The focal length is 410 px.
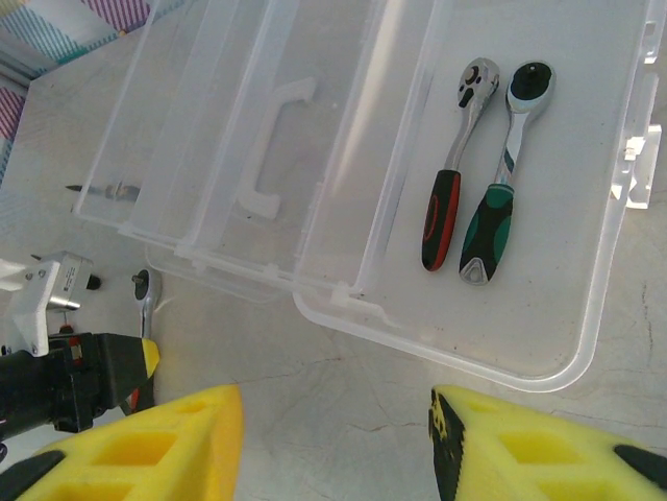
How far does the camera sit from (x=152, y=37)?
0.54 meters

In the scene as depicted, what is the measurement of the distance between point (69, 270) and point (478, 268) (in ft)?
0.98

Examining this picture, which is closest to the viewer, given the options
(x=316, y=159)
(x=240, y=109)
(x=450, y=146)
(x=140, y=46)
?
(x=450, y=146)

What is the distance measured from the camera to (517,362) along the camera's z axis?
24.2 centimetres

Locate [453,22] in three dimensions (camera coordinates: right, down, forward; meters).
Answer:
(0.099, -0.181, 0.321)

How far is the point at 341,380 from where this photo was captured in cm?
29.3

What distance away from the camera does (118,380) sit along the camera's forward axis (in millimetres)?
313

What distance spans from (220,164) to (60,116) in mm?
373

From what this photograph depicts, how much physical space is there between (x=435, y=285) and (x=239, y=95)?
0.29 meters

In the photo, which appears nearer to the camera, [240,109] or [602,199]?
[602,199]

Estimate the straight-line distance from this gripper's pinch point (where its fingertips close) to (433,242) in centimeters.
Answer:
18.7

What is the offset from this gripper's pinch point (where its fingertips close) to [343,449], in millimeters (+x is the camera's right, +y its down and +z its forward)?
(9, 100, 187)

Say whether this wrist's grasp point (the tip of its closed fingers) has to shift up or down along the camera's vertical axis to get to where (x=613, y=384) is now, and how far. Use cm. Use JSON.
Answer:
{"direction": "down", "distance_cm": 3.6}

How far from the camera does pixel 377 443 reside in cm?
27.0

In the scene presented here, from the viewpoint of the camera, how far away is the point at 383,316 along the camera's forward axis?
0.29m

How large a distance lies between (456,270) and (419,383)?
78 millimetres

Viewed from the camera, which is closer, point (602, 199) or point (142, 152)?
point (602, 199)

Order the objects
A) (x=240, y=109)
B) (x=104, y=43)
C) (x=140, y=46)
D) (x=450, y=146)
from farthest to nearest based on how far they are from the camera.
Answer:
(x=104, y=43), (x=140, y=46), (x=240, y=109), (x=450, y=146)

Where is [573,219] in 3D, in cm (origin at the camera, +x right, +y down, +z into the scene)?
(14.8, -1.9, 24.6)

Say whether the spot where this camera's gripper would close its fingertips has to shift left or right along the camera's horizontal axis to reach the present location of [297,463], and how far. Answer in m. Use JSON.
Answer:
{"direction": "left", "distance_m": 0.024}

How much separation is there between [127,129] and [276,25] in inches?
9.08

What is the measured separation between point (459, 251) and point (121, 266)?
0.36 metres

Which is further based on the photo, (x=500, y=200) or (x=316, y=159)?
(x=316, y=159)

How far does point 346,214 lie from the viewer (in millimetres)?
323

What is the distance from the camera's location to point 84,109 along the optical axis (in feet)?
1.90

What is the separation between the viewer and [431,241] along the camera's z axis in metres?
0.26

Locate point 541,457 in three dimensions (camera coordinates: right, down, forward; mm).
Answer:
(37, 36, 71)
